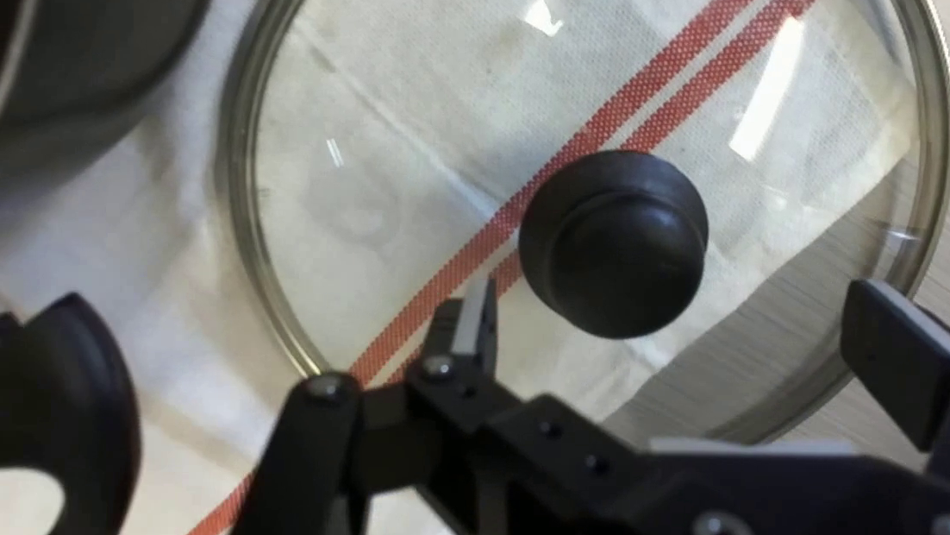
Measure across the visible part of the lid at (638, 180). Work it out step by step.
Real size ≈ 25.8 cm
Endpoints: (229, 180), (947, 180)
Size in pixels = 947 - 229 = 718 px
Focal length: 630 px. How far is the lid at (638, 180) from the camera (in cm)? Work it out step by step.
Depth = focal length · real size / size in pixels = 630 · 25.8 / 718 = 22.6 cm
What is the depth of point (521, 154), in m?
0.22
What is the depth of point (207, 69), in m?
0.20
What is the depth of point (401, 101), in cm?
21.3
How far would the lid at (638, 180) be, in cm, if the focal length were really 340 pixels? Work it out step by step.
Depth = focal length · real size / size in pixels = 340 · 25.8 / 718 = 12.2 cm
